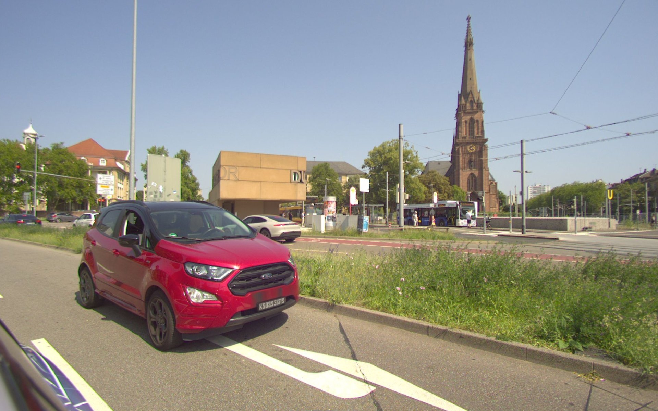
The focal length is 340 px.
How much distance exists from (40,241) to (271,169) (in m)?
22.5

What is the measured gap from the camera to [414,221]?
37.9 m

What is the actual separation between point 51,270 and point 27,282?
1810mm

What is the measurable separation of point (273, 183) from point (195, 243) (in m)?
32.6

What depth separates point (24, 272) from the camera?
8.60 metres

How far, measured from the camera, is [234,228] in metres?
5.26

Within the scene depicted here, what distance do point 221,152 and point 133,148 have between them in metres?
21.7

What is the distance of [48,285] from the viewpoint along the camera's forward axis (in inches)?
273

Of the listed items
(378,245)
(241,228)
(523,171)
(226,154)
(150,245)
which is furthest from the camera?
(226,154)

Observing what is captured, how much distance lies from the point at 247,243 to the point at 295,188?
33073 mm

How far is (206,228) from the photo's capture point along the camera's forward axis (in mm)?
5737

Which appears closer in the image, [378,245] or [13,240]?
[378,245]

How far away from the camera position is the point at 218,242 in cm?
407

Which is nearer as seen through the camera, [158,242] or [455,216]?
[158,242]

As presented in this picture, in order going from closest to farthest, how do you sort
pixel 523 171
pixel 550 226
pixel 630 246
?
pixel 630 246, pixel 523 171, pixel 550 226

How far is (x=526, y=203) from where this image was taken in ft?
86.1

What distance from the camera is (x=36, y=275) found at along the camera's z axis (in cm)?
808

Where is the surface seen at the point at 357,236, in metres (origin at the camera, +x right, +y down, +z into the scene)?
(1.95, 1.82, 19.59)

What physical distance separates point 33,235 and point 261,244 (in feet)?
69.6

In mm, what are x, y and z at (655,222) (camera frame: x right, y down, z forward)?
(47329, 2582, 48802)

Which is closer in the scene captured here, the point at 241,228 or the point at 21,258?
the point at 241,228

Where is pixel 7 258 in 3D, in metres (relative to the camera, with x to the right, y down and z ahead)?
(-10.63, 1.77, 11.50)

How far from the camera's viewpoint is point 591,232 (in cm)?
3280
